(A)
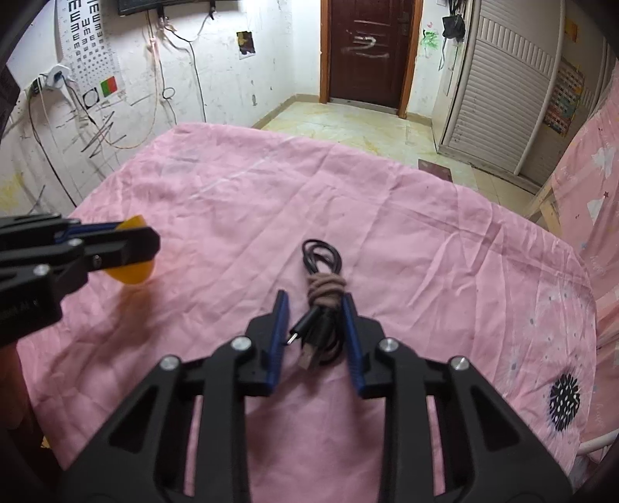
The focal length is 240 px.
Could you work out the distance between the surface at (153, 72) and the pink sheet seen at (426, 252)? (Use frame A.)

Straight line: 127 centimeters.

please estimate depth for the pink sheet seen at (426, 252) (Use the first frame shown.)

Maybe 15 centimeters.

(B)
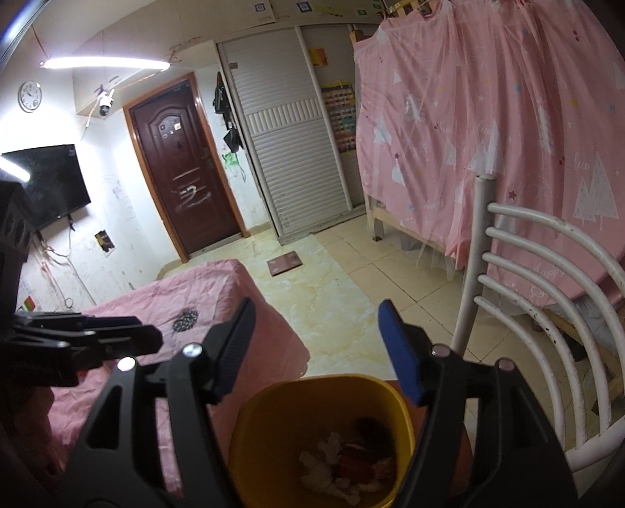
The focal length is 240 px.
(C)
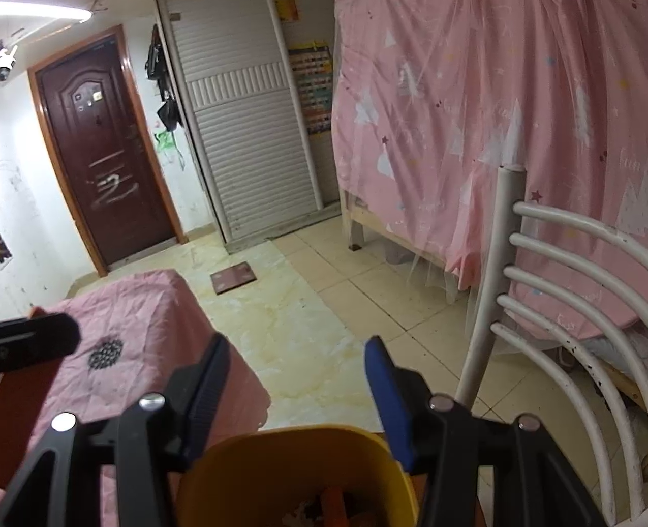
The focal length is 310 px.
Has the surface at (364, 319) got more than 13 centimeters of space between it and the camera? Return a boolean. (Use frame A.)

false

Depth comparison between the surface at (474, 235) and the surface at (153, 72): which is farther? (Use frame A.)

the surface at (153, 72)

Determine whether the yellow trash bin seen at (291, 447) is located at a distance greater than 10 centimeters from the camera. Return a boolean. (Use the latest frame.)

true

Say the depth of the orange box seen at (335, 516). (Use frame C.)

The orange box seen at (335, 516) sits about 32 centimeters away.

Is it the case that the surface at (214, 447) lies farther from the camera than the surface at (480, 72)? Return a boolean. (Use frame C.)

false

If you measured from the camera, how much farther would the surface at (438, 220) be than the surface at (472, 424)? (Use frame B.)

by 56 centimeters

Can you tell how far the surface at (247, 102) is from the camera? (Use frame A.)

The camera is 153 centimeters from the surface at (247, 102).

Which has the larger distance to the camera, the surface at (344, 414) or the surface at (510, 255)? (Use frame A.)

It's the surface at (510, 255).

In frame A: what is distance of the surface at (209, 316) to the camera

Around 12 centimeters.

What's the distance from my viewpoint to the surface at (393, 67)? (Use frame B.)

Estimated at 103 centimeters.

